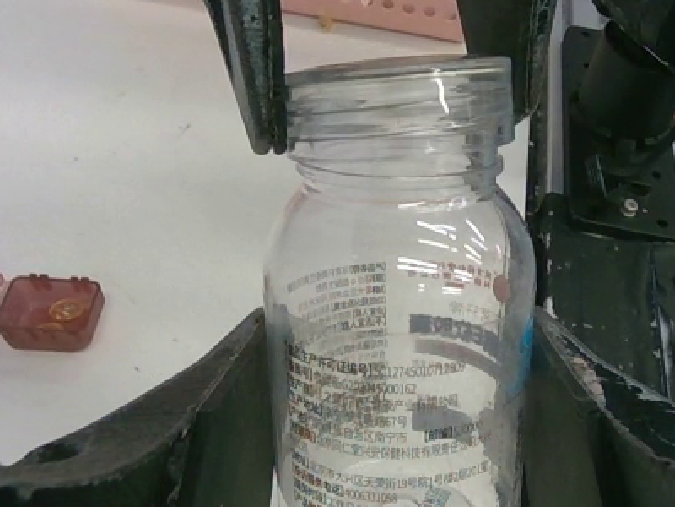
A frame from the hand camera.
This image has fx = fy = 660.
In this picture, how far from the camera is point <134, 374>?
11.9 inches.

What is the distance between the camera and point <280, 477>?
4.9 inches.

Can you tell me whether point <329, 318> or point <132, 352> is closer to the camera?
Point <329, 318>.

